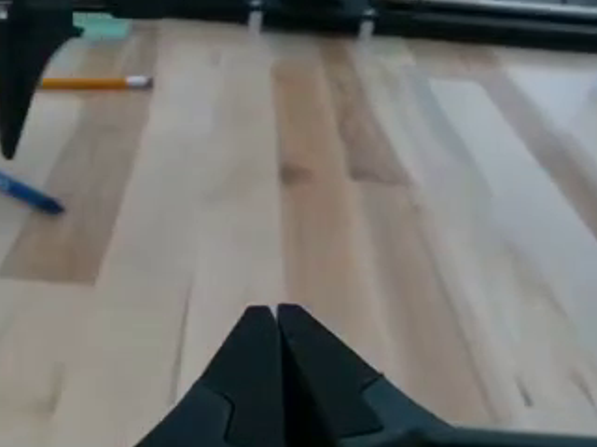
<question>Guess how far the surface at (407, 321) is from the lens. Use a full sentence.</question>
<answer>Measured from the camera, the surface at (407, 321) is 28.1 cm away.</answer>
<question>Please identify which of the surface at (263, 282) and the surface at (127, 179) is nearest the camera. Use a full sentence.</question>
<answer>In this photo, of the surface at (263, 282) and the surface at (127, 179), the one closer to the camera is the surface at (263, 282).</answer>
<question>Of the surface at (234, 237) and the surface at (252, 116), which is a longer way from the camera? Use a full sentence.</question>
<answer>For the surface at (234, 237) versus the surface at (252, 116), the deeper object is the surface at (252, 116).</answer>
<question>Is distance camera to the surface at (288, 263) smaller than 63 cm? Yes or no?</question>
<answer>yes</answer>
